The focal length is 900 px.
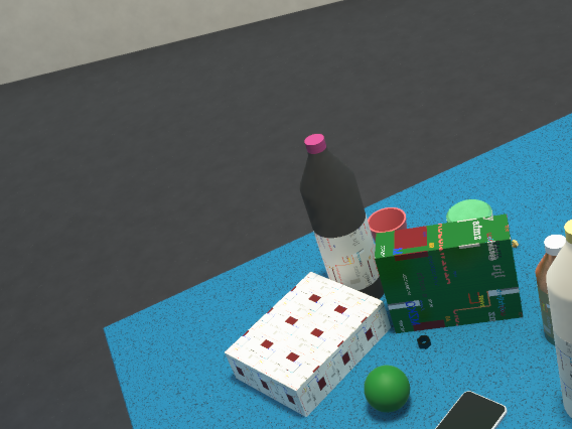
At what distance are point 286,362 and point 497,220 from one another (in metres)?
0.379

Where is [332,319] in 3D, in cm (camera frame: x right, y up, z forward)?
(7.3, -16.3, 138.8)

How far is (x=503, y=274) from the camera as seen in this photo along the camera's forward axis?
1.311 m

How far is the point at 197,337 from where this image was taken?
5.040ft

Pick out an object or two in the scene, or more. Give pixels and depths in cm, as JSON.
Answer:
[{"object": "bottle", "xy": [338, 220], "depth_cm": 137.2}, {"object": "ball", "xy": [387, 389], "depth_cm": 125.0}, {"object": "box", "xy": [449, 274], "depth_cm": 132.3}]

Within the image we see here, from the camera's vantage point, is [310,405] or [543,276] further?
[310,405]

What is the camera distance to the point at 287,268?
161.7 centimetres

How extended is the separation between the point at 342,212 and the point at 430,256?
0.153 meters

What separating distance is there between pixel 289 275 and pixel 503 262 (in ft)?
1.430

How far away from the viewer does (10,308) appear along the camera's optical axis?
2827 mm

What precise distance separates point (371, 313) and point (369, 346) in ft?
0.187

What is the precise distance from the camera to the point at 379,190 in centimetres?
278.3

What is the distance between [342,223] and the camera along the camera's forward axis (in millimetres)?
1376

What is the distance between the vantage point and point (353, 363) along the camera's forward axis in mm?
1376

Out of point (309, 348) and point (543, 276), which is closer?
point (543, 276)

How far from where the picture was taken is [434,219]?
161.1cm

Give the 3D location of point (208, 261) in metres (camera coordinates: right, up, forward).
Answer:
(-0.233, -0.142, 2.738)
